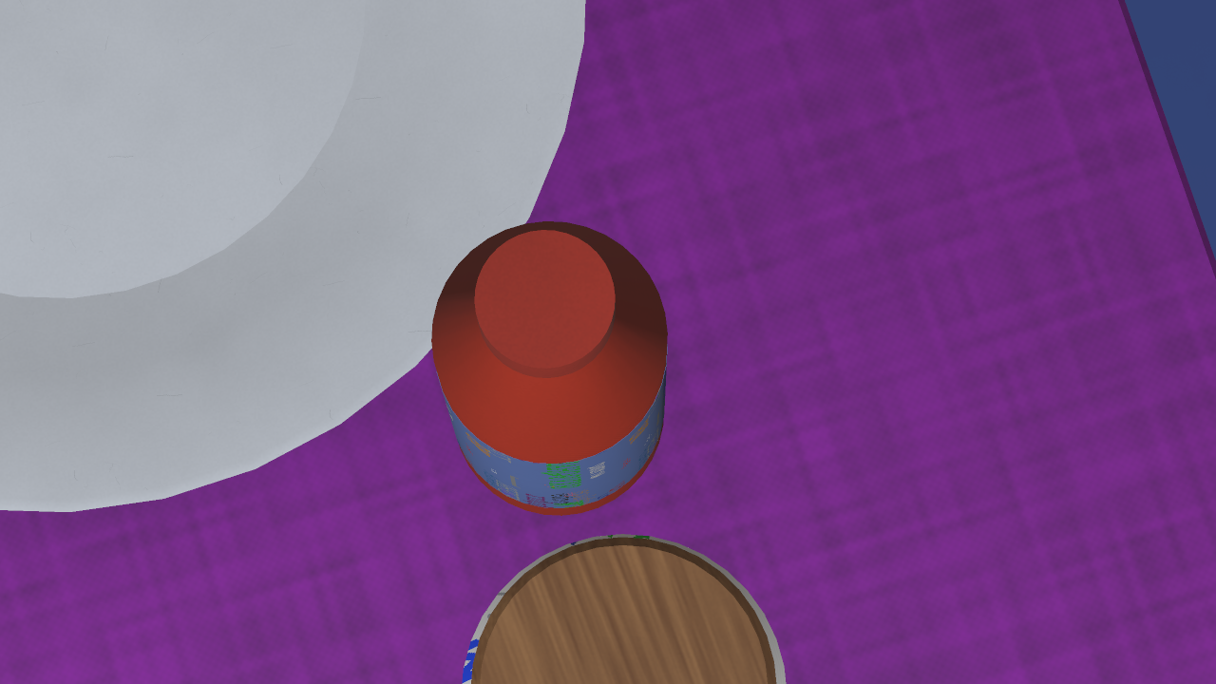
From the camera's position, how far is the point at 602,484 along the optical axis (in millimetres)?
971

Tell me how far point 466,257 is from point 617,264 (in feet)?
0.118

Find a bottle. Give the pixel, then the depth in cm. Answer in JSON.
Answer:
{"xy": [553, 366], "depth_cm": 85.7}

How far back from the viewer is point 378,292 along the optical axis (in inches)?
39.54

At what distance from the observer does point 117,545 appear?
39.77 inches

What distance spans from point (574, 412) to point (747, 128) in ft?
0.525

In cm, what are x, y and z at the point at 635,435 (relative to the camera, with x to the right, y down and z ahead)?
(0.6, 2.2, 93.1)

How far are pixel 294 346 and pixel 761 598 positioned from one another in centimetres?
13.2

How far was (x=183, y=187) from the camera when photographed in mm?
1021

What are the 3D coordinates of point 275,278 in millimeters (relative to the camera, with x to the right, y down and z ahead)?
(-84, -16, 1013)

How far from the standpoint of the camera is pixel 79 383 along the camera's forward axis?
1.006 m

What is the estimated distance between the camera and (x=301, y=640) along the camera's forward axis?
1.006m

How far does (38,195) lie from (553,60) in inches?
5.32

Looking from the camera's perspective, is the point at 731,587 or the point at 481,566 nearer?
the point at 731,587

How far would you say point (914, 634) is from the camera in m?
1.005

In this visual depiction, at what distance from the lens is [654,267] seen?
3.351 ft

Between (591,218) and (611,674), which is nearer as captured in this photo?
(611,674)
